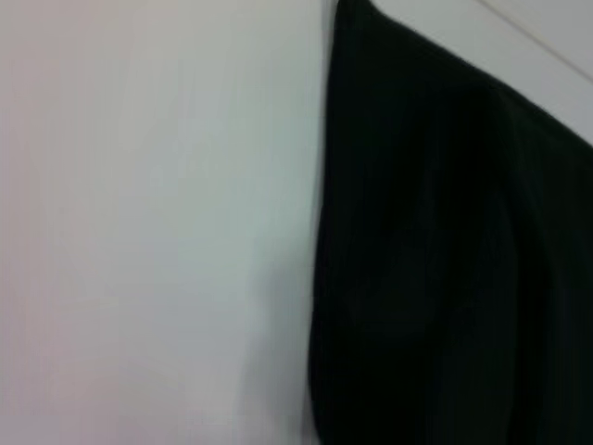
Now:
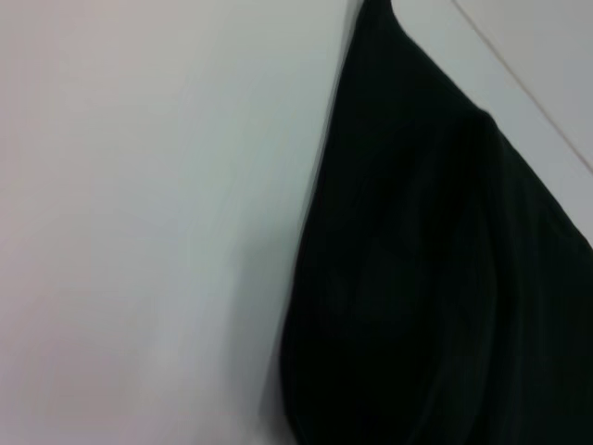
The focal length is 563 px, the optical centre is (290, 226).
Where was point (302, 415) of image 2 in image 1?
[346, 426]
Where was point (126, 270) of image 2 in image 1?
[141, 322]
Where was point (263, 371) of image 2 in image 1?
[297, 390]
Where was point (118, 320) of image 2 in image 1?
[141, 371]
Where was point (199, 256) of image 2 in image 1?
[212, 292]
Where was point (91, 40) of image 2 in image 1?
[67, 109]
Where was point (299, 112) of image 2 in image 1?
[290, 126]
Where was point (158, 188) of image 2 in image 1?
[159, 236]
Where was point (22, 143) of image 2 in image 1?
[19, 224]
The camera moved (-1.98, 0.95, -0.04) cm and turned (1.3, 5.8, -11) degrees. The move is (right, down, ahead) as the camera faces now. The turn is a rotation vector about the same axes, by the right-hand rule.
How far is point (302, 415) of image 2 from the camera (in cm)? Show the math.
In image 1: (346, 426)
Lens distortion: small
Without the rotation = (346, 426) rotated by (-1.3, -5.8, 11) degrees = (249, 442)
Disparity in x = 249 − 302 = -53 px
Pixels from centre = 249 − 290 = -41 px
Depth = (focal length × move right − pixels from centre × move ahead) ÷ disparity = (563 × (-1.98) − (-41) × (-0.04)) ÷ (-53) = (-1114.74 − 1.64) ÷ (-53) = -1116.38 ÷ (-53) = 21.1 cm
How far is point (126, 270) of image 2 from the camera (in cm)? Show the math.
In image 1: (141, 322)
Lens distortion: small
Without the rotation = (141, 322) rotated by (-1.3, -5.8, 11) degrees = (60, 302)
Disparity in x = 60 − 126 = -66 px
Pixels from centre = 60 − 290 = -230 px
Depth = (focal length × move right − pixels from centre × move ahead) ÷ disparity = (563 × (-1.98) − (-230) × (-0.04)) ÷ (-66) = (-1114.74 − 9.2) ÷ (-66) = -1123.94 ÷ (-66) = 17.0 cm
